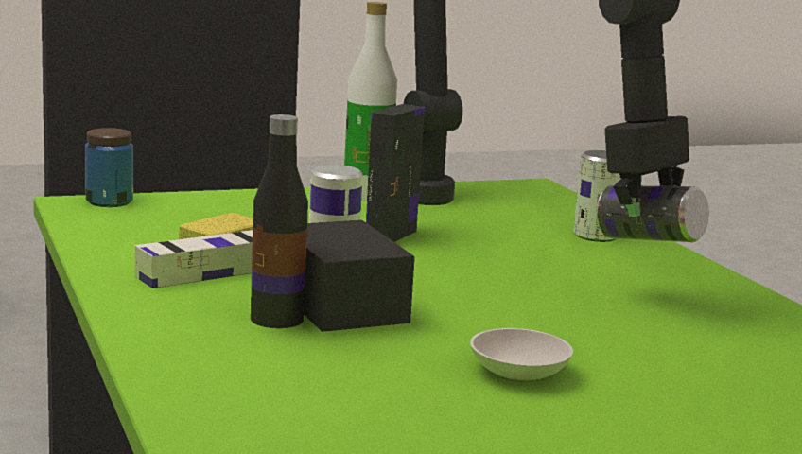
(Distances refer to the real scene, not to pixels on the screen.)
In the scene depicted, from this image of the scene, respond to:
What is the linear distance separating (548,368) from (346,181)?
1.438ft

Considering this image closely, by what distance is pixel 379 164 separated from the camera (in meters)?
1.705

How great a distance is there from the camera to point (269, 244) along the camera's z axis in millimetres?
1366

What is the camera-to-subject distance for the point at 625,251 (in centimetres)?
177.0

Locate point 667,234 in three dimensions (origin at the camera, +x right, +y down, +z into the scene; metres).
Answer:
(0.314, 0.008, 1.485)

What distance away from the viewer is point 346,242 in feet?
4.742

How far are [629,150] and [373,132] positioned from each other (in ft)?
1.267

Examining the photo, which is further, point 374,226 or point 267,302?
point 374,226

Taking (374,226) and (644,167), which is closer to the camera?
(644,167)

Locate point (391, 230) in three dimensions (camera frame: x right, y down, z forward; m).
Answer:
(-0.014, 0.005, 1.729)

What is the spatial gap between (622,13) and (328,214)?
43.9cm

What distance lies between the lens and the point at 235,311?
143.6cm

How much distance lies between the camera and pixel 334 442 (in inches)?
44.17

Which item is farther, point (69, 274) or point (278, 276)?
point (69, 274)

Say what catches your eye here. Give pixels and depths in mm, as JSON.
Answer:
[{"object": "box", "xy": [194, 259], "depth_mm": 1519}, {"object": "bowl", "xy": [521, 353], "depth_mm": 1341}]

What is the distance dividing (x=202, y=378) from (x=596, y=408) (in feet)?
1.271

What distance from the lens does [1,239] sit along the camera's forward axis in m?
4.740

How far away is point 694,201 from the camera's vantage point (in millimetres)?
1479
